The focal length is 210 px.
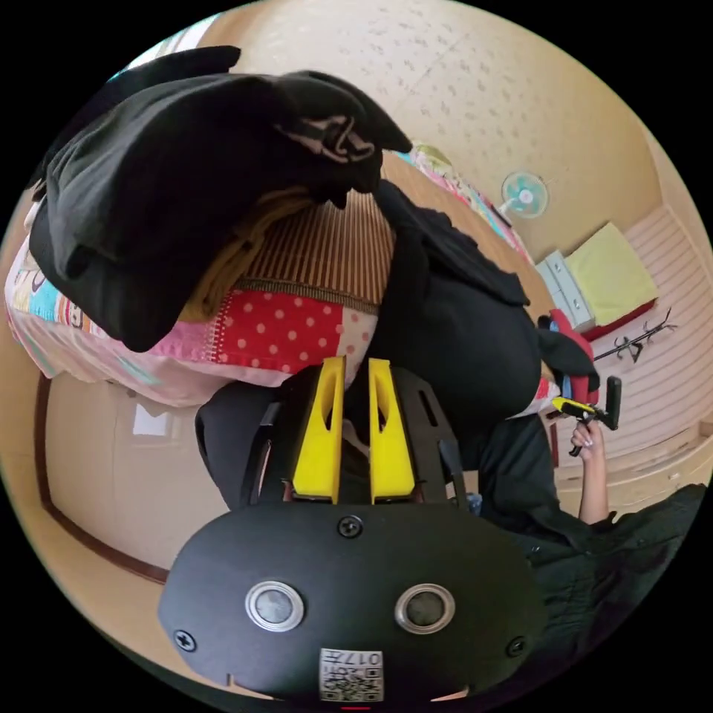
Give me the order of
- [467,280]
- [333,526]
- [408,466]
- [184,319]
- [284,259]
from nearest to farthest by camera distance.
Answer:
1. [333,526]
2. [408,466]
3. [184,319]
4. [284,259]
5. [467,280]

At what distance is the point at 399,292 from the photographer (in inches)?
9.30

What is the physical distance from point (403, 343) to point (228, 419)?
0.718ft

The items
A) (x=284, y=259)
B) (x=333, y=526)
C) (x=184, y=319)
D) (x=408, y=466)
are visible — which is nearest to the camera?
(x=333, y=526)

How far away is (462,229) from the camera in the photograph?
1.872ft

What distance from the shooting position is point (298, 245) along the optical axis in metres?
0.222

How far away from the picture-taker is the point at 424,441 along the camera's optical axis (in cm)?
7.6

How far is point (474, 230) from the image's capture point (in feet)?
2.138

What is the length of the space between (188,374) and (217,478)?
0.425ft

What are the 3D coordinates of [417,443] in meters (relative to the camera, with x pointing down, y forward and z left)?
(0.030, 0.075, -0.022)

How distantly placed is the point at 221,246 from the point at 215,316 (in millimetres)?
66

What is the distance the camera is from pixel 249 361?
0.185 m

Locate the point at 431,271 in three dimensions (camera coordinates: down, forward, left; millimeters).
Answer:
(-141, 291, -111)

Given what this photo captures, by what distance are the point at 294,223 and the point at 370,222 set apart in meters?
0.134

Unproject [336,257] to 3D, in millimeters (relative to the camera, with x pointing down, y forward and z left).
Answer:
(-130, 237, 28)

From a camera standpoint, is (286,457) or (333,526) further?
(286,457)

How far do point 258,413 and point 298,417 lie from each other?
0.503 feet

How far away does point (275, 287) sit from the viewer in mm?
193

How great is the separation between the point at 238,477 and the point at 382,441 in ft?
0.604

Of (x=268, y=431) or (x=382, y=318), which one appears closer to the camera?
(x=268, y=431)

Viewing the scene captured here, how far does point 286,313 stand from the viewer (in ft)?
0.634

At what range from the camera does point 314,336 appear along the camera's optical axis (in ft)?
0.670
